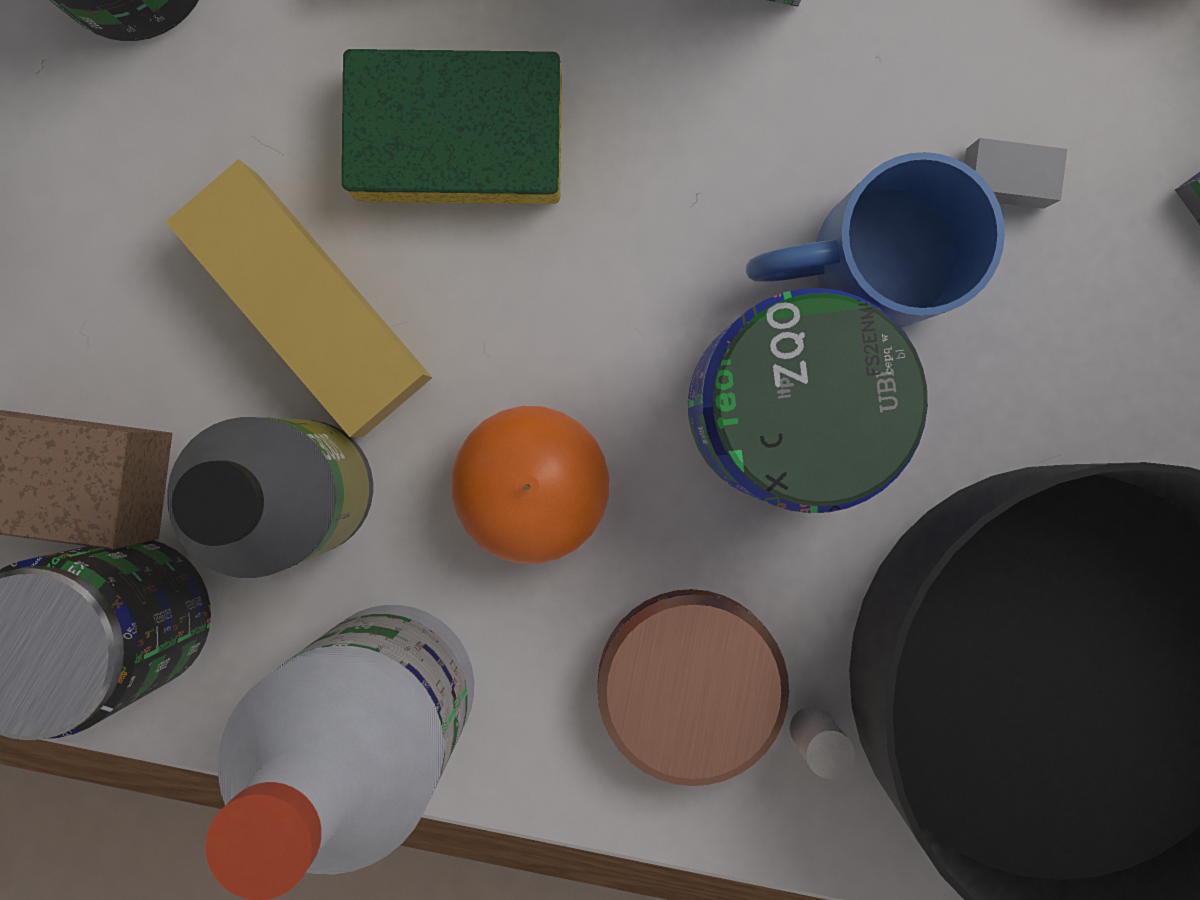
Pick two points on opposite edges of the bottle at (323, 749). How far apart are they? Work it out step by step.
Real span ≈ 7.4 cm
Edges: (236, 706), (428, 802)
Span in pixels = √((428 − 236)² + (802 − 706)²) = 215 px
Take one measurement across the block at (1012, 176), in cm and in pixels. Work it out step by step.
Real span ≈ 2.6 cm
Edges: (1009, 203), (1017, 143)
Span in pixels = √((1017 − 1009)² + (203 − 143)²) = 61 px
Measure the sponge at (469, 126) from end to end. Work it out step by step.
Real span ≈ 9.5 cm
Edges: (342, 125), (560, 127)
Span in pixels = √((560 − 342)² + (127 − 125)²) = 218 px
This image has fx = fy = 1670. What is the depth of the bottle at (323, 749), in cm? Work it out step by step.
Distance from the camera = focal length × real span ÷ span in pixels = 1670 × 7.4 ÷ 215 = 57.5 cm
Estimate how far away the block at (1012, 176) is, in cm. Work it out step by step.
Distance from the camera = focal length × real span ÷ span in pixels = 1670 × 2.6 ÷ 61 = 71.2 cm
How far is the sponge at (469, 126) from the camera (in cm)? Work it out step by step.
Distance from the camera = focal length × real span ÷ span in pixels = 1670 × 9.5 ÷ 218 = 72.8 cm
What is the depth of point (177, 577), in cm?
73.0
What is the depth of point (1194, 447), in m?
0.770
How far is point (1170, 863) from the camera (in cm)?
75.4
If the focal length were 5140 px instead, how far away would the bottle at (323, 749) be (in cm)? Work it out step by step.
Distance from the camera = focal length × real span ÷ span in pixels = 5140 × 7.4 ÷ 215 = 176.9 cm
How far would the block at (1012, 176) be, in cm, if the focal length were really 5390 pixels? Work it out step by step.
Distance from the camera = focal length × real span ÷ span in pixels = 5390 × 2.6 ÷ 61 = 229.7 cm
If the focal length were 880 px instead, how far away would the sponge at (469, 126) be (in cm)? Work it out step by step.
Distance from the camera = focal length × real span ÷ span in pixels = 880 × 9.5 ÷ 218 = 38.3 cm
